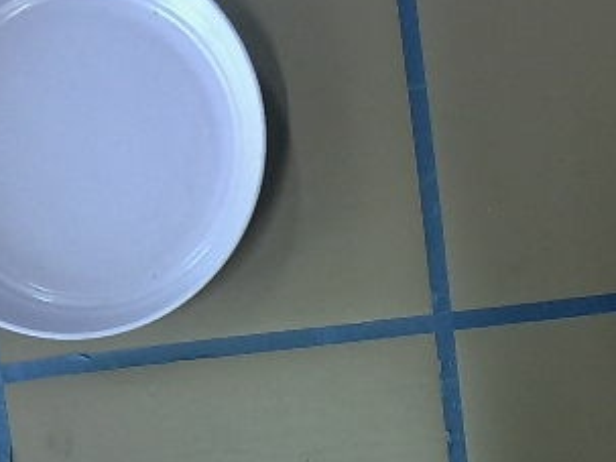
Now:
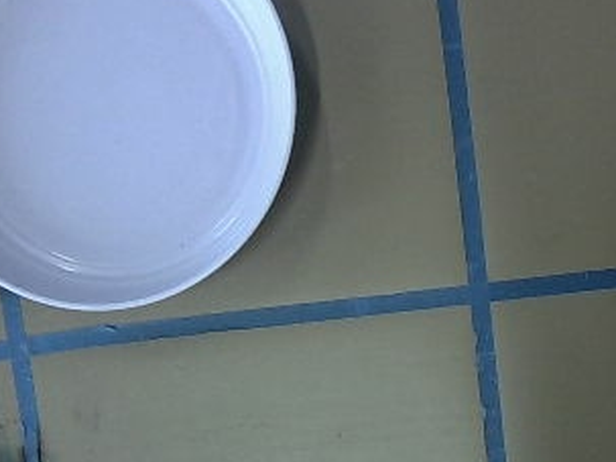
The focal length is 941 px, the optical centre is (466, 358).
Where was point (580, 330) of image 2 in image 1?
[540, 357]
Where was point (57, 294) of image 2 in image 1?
[32, 323]
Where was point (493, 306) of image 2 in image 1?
[456, 334]
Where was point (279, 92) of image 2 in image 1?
[250, 129]
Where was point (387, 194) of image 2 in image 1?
[354, 227]
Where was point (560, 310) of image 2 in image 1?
[520, 338]
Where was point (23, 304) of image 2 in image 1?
out of view
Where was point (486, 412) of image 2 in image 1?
[450, 436]
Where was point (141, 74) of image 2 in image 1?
[116, 111]
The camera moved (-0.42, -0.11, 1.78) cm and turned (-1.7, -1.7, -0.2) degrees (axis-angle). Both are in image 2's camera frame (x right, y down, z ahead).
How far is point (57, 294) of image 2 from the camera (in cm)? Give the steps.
Same point in image 1: (32, 323)
Lens distortion: small
Corrected for the turn = (32, 323) rotated by (1.7, 1.7, 0.2) degrees = (65, 294)
Parallax in x = 65 - 57 = 8 px, too small to triangulate
Estimated depth ≈ 45.8 cm
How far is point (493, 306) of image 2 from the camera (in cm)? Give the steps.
Same point in image 1: (456, 334)
Lens distortion: small
Corrected for the turn = (456, 334) rotated by (1.7, 1.7, 0.2) degrees = (484, 306)
Parallax in x = 484 - 493 = -9 px, too small to triangulate
Estimated depth ≈ 47.0 cm
